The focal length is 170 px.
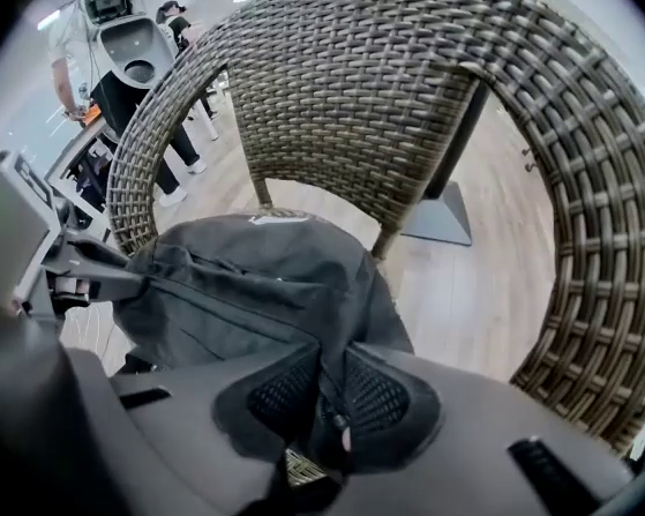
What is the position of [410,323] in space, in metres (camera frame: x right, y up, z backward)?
(0.329, -0.251, -0.586)

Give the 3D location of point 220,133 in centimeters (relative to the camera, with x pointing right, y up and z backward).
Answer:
(-108.8, 129.8, -146.8)

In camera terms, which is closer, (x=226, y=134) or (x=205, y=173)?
(x=205, y=173)

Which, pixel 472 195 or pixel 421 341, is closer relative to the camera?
pixel 421 341

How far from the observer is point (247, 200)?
92.2 cm

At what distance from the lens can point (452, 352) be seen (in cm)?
50.8

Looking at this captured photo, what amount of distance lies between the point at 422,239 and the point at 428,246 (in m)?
0.04

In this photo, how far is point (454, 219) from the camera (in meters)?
0.74

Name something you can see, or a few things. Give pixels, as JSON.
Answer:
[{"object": "bag", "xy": [252, 284]}]

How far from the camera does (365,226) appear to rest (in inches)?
29.91

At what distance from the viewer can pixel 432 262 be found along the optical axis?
670 millimetres

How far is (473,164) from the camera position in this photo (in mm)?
896

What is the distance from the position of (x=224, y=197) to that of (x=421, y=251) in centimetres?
112.0

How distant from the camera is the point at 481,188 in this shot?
2.636ft

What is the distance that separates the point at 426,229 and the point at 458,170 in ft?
2.05

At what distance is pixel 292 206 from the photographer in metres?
0.86

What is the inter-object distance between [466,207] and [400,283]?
2.063 ft

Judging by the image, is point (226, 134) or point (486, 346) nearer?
point (486, 346)
